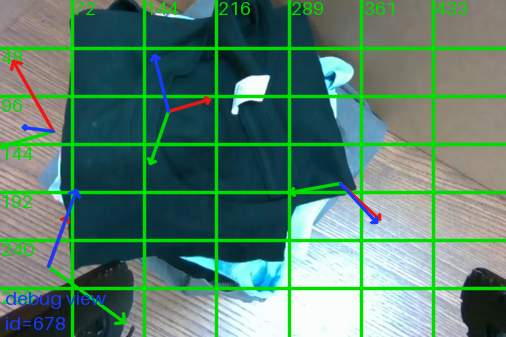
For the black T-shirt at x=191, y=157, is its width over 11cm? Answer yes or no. yes
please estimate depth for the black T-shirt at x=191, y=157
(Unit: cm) 26cm
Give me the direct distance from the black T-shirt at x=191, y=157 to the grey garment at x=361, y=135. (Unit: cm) 22cm
